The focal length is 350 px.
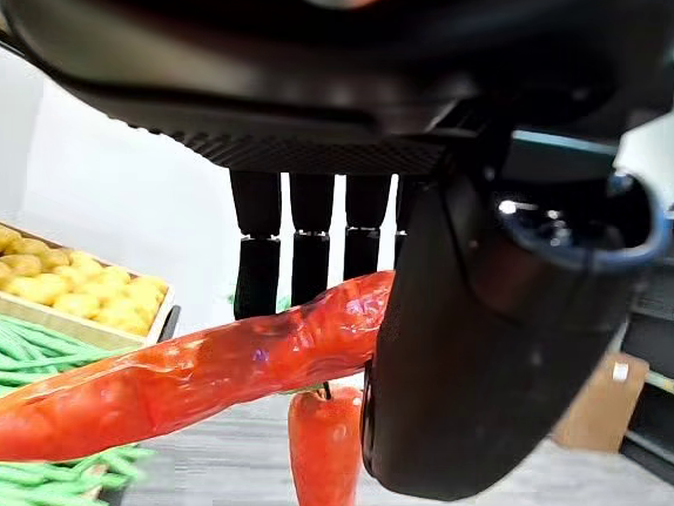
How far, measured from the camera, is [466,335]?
0.060 m

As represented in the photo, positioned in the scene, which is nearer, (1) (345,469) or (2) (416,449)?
(2) (416,449)

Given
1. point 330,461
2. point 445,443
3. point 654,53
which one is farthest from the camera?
point 330,461

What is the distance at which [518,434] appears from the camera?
6.4cm

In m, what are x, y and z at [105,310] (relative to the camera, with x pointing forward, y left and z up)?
(0.547, 0.353, -0.088)

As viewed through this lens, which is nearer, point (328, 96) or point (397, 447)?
point (328, 96)

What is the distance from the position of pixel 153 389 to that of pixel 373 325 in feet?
0.216

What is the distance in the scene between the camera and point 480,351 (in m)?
0.060

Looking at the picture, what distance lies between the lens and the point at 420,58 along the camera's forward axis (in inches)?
1.94

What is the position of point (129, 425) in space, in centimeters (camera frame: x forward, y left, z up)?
(9.4, 5.4, -4.6)

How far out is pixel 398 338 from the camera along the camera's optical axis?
7.3 cm

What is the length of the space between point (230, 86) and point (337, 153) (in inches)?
1.11

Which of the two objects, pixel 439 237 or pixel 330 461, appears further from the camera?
pixel 330 461

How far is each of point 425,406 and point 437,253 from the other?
3.2cm

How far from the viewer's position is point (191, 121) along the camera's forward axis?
0.065m

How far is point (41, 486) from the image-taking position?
0.234 meters

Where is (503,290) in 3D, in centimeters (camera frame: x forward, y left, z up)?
(5.4, -2.6, -0.6)

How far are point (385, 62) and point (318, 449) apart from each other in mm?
168

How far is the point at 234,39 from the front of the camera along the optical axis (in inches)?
1.91

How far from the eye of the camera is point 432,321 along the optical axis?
0.064 metres

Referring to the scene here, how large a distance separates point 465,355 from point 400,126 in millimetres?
41

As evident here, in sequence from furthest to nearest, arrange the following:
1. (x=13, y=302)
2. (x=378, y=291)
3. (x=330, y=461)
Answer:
(x=13, y=302), (x=330, y=461), (x=378, y=291)
